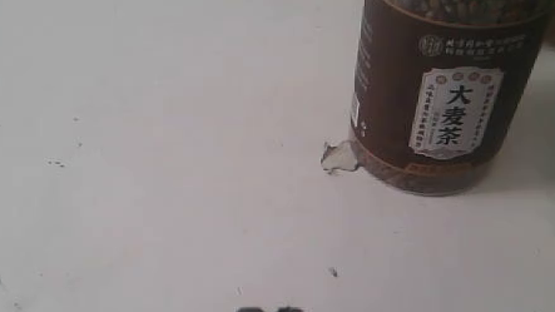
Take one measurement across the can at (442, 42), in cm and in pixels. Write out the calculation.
Real size ≈ 7.0 cm
Opposite edges: (360, 26), (534, 61)
Size in pixels = √((534 - 360)² + (61 - 26)²) = 177 px
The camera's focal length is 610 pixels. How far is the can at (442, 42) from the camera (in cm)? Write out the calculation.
Distance from the camera = focal length · real size / size in pixels = 610 · 7.0 / 177 = 24.1 cm
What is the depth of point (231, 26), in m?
0.392
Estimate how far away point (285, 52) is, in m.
0.374
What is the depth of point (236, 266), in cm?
26.8
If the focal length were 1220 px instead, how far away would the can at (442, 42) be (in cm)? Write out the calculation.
Distance from the camera = focal length · real size / size in pixels = 1220 · 7.0 / 177 = 48.2 cm
